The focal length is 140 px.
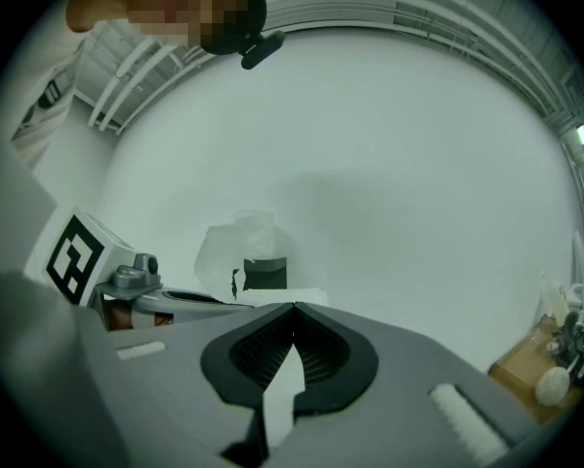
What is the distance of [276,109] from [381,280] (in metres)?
0.609

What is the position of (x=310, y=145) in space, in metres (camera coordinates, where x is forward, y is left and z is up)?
(0.363, -0.051, 0.246)

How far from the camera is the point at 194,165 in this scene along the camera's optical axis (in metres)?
0.452

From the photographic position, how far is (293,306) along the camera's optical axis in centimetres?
9.9

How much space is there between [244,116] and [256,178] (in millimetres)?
301

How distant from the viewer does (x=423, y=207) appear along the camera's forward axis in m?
0.282

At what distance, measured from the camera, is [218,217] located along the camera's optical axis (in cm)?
39.0

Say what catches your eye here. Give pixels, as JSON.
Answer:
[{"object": "white strip", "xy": [281, 386]}, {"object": "roll", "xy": [238, 249]}]

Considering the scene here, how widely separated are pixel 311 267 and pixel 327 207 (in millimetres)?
142

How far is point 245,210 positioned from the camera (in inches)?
14.71

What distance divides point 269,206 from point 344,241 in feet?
0.661

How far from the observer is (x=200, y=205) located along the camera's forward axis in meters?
0.413

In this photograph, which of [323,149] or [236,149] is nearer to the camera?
[323,149]

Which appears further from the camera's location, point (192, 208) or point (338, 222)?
point (192, 208)

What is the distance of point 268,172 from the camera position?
1.236ft

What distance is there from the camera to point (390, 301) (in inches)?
10.73

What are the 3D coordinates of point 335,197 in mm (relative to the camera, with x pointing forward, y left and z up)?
(330, -104, 87)

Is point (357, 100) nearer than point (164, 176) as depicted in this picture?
Yes
